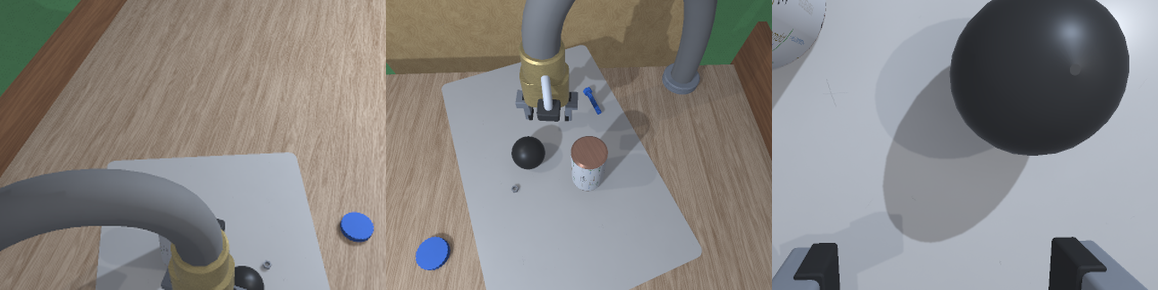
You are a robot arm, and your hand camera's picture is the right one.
Q1. How big is the sideways gap from the hand to the ball @ 1039,70, and which way in cm?
A1. right: 3

Q2. How far away from the viewer does the ball @ 1039,70 sit in cm? Digits only.
A2. 10

